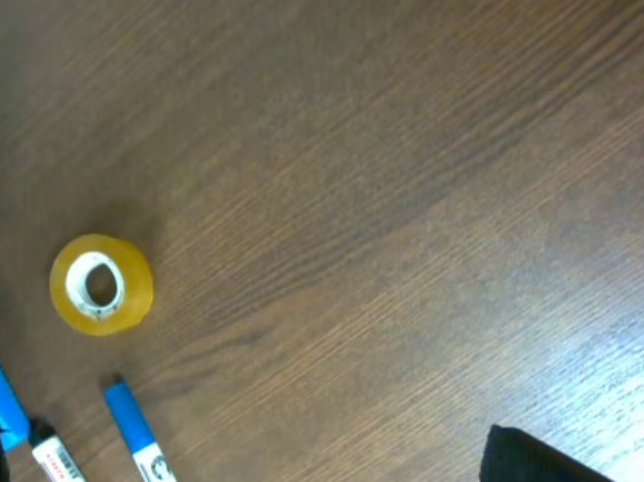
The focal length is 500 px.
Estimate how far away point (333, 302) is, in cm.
27.1
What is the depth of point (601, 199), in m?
0.250
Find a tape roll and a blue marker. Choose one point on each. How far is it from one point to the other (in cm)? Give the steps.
Tape roll: pixel (97, 253), depth ≈ 27.6 cm
Blue marker: pixel (147, 453), depth ≈ 27.3 cm
Gap in the image plane ≈ 11.3 cm
Depth gap = 27.6 - 27.3 = 0.3 cm
Distance = sqrt(gap in the image plane^2 + depth gap^2) = sqrt(11.3^2 + 0.3^2) = 11.3 cm
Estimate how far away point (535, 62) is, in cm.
25.8
